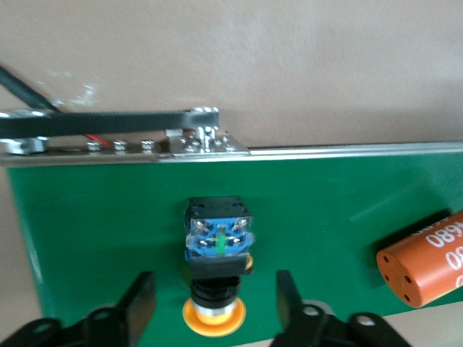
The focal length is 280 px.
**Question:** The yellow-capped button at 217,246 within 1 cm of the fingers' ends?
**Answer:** No

